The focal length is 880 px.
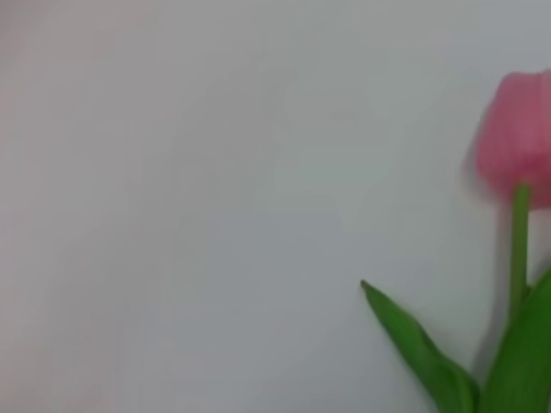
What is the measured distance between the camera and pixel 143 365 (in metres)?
0.316

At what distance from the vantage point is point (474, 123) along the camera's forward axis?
0.347m

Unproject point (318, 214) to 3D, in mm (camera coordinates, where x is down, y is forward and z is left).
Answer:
(3, 337, -16)

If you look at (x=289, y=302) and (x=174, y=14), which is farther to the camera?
(x=174, y=14)

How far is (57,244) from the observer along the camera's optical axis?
34.8 cm

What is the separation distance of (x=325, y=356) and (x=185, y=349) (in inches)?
1.97

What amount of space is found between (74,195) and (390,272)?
132 millimetres

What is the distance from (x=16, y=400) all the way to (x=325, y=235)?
125mm

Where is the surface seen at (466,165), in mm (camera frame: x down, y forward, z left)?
(-16, 338, -73)

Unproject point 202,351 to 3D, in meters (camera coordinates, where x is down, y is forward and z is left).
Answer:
(0.051, 0.315, 0.026)

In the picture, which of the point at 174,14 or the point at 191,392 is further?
the point at 174,14

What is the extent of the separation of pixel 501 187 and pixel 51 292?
17.1 cm

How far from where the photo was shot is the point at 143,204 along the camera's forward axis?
1.154 feet

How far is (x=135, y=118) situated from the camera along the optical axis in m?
0.375

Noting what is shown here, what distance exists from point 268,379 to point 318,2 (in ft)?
0.578

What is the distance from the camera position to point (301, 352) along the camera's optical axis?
31.0 cm

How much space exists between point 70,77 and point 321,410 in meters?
0.191

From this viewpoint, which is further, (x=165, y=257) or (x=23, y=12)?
(x=23, y=12)

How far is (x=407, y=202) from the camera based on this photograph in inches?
13.14

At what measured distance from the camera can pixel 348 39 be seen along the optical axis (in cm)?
38.0

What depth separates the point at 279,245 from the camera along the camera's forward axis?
332 mm
